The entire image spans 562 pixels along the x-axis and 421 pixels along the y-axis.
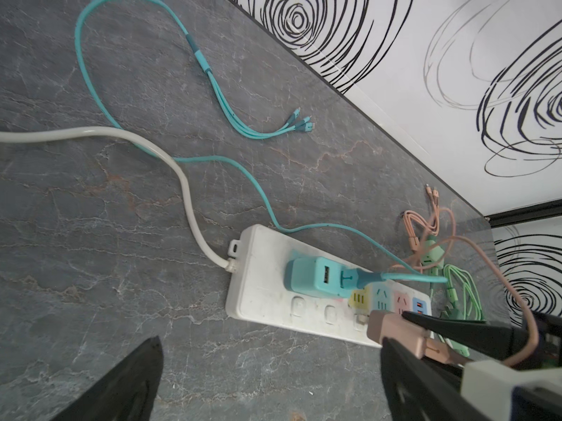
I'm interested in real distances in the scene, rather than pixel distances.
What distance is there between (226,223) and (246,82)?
6.98 inches

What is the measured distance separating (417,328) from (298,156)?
0.219 meters

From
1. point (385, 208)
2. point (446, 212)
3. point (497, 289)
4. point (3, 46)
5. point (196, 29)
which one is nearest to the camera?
point (3, 46)

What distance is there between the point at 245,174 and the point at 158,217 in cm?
10.0

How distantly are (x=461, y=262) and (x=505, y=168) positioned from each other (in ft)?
0.799

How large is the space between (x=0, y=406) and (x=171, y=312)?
0.317 ft

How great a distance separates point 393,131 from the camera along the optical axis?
1.725ft

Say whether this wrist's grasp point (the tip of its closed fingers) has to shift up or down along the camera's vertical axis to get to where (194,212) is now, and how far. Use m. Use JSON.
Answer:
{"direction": "up", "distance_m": 0.049}

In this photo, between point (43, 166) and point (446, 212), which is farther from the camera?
point (446, 212)

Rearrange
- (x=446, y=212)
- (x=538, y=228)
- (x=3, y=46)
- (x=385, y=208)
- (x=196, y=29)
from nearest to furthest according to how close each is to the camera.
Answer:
(x=3, y=46) < (x=196, y=29) < (x=385, y=208) < (x=446, y=212) < (x=538, y=228)

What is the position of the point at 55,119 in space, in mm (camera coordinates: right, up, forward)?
(-174, 66, 174)

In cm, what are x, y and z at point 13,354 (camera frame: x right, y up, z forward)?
(-16.0, -8.1, 13.3)

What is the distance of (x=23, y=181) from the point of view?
15.5 cm

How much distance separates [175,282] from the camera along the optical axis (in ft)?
0.634

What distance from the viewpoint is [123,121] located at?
0.203 metres

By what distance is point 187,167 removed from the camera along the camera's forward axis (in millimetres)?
225

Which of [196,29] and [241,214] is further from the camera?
[196,29]

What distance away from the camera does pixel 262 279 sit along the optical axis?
208 millimetres

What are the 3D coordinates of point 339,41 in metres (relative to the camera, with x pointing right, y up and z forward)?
(0.095, 0.262, 0.395)

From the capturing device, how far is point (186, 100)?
9.62 inches

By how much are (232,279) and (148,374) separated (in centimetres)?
13.4

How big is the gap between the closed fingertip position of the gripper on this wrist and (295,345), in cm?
16.8

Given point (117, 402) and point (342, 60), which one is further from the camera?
point (342, 60)

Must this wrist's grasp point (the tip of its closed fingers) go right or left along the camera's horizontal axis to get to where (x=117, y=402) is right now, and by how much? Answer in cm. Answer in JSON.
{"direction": "left", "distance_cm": 4.3}

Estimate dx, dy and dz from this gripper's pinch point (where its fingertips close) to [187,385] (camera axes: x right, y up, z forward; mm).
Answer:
(-69, -77, 85)

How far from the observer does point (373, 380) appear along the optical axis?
11.41 inches

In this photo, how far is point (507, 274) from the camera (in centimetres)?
67.3
